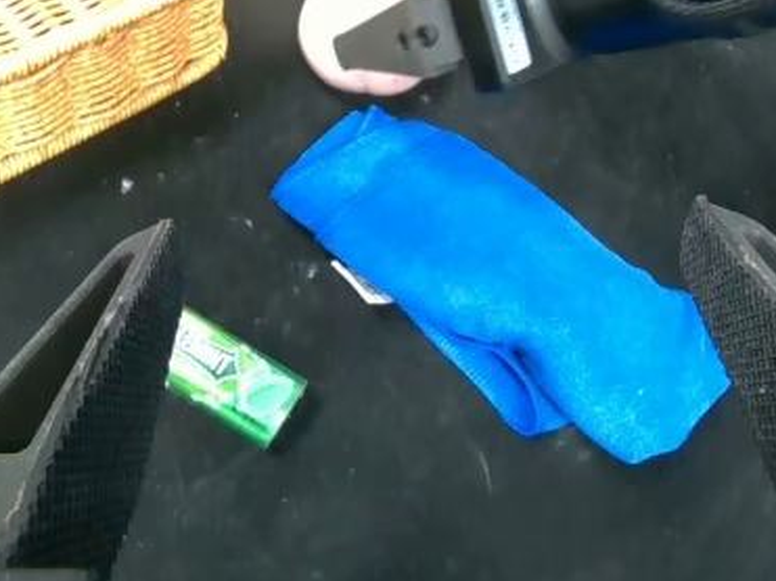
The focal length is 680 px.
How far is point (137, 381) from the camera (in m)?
0.095
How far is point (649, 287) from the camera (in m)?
0.278
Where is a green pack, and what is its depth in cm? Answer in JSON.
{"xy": [226, 377], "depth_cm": 26.3}
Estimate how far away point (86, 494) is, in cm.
8.0
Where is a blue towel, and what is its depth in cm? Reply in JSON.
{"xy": [580, 343], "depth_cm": 26.4}
